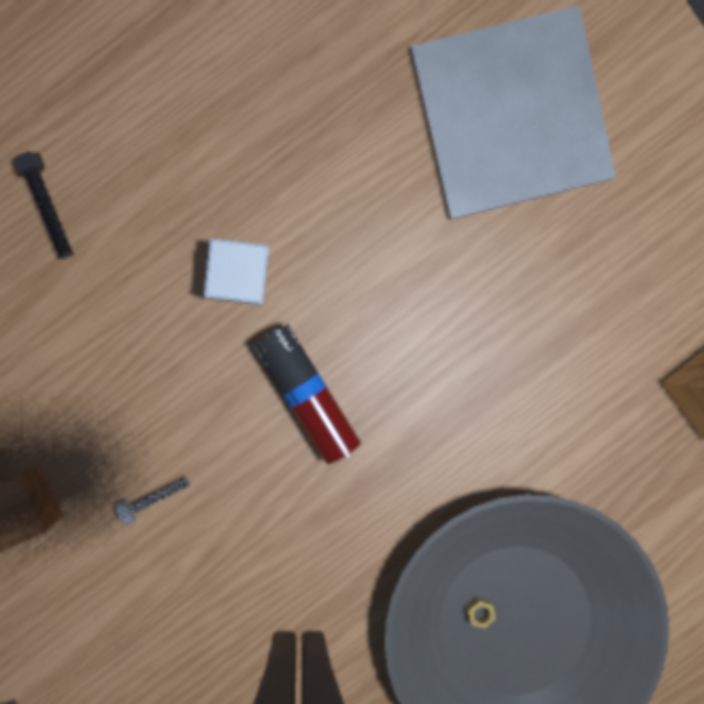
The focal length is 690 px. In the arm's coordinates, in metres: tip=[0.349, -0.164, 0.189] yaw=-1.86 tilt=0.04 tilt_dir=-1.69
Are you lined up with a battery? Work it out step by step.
Battery: pixel (307, 394)
Going straight down, the gripper lands at: (283, 451)
Offset right in the image ≈ 0.011 m
Offset up in the image ≈ 0.030 m
Image right, in the arm's axes = (cos(yaw), sin(yaw)) = (cos(-1.86), sin(-1.86)) = (-0.285, -0.958)
Image up, in the arm's axes = (-sin(yaw), cos(yaw)) = (0.958, -0.285)
Move = offset right * image right + offset up * image up = 0.011 * (-0.285, -0.958) + 0.030 * (0.958, -0.285) = (0.026, -0.019) m
Target = tip + move = (0.349, -0.164) + (0.026, -0.019) = (0.375, -0.183) m
Distance to move = sqrt(0.026^2 + (-0.019)^2) = 0.032 m
Lined up (within 0.02 m)? 0.032 >= 0.02, so no
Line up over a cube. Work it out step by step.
Cube: pixel (237, 273)
Going straight down, the gripper lands at: (283, 451)
Offset right in the image ≈ -0.022 m
Offset up in the image ≈ 0.087 m
Image right, in the arm's axes = (cos(yaw), sin(yaw)) = (cos(-1.86), sin(-1.86)) = (-0.285, -0.958)
Image up, in the arm's axes = (-sin(yaw), cos(yaw)) = (0.958, -0.285)
Move = offset right * image right + offset up * image up = -0.022 * (-0.285, -0.958) + 0.087 * (0.958, -0.285) = (0.090, -0.004) m
Target = tip + move = (0.349, -0.164) + (0.090, -0.004) = (0.439, -0.168) m
Distance to move = sqrt(0.090^2 + (-0.004)^2) = 0.090 m
Lined up before the move (within 0.02 m)? 0.090 >= 0.02, so no
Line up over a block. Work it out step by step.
Block: pixel (13, 511)
Going straight down, the gripper lands at: (283, 451)
Offset right in the image ≈ -0.127 m
Offset up in the image ≈ -0.023 m
Image right, in the arm's axes = (cos(yaw), sin(yaw)) = (cos(-1.86), sin(-1.86)) = (-0.285, -0.958)
Image up, in the arm's axes = (-sin(yaw), cos(yaw)) = (0.958, -0.285)
Move = offset right * image right + offset up * image up = -0.127 * (-0.285, -0.958) + (-0.023) * (0.958, -0.285) = (0.014, 0.128) m
Target = tip + move = (0.349, -0.164) + (0.014, 0.128) = (0.363, -0.036) m
Distance to move = sqrt(0.014^2 + 0.128^2) = 0.129 m
Lined up before the move (within 0.02 m)? 0.129 >= 0.02, so no
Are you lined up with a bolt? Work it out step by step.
Bolt: pixel (130, 509)
Going straight down, the gripper lands at: (283, 451)
Offset right in the image ≈ -0.076 m
Offset up in the image ≈ -0.028 m
Image right, in the arm's axes = (cos(yaw), sin(yaw)) = (cos(-1.86), sin(-1.86)) = (-0.285, -0.958)
Image up, in the arm's axes = (-sin(yaw), cos(yaw)) = (0.958, -0.285)
Move = offset right * image right + offset up * image up = -0.076 * (-0.285, -0.958) + (-0.028) * (0.958, -0.285) = (-0.005, 0.081) m
Target = tip + move = (0.349, -0.164) + (-0.005, 0.081) = (0.344, -0.083) m
Distance to move = sqrt((-0.005)^2 + 0.081^2) = 0.081 m
Lined up (within 0.02 m)? 0.081 >= 0.02, so no
